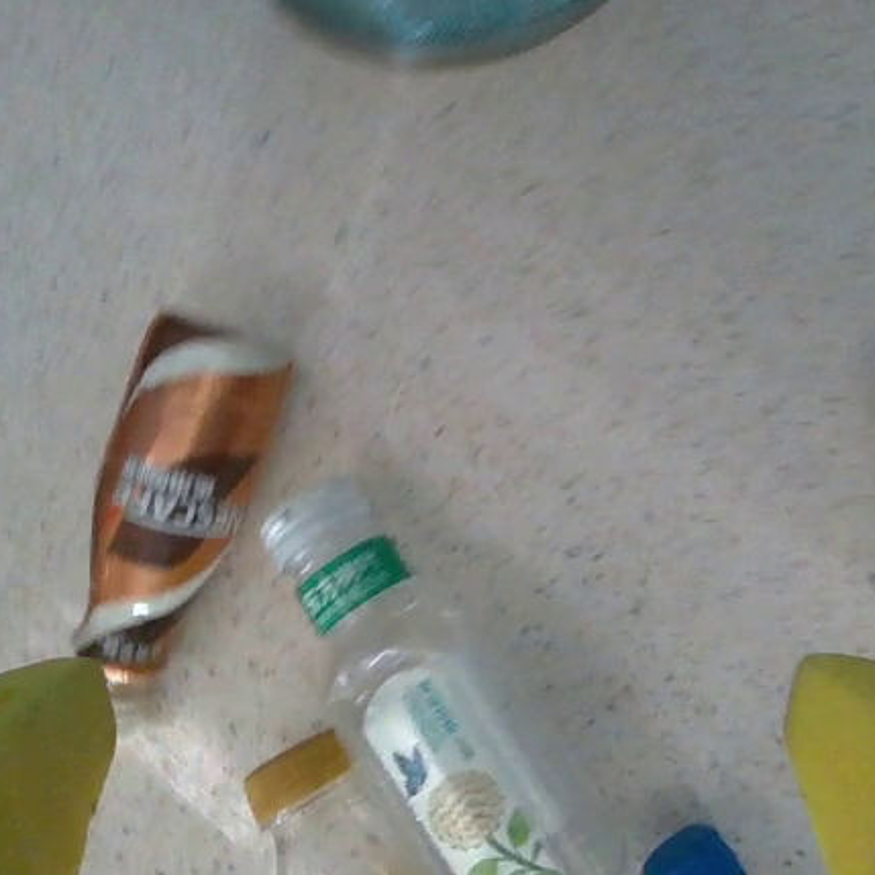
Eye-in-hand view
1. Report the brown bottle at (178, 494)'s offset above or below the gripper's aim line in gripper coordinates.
0.084 m down
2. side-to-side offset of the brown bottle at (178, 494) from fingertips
0.094 m to the left
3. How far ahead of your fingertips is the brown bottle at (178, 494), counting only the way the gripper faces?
0.171 m
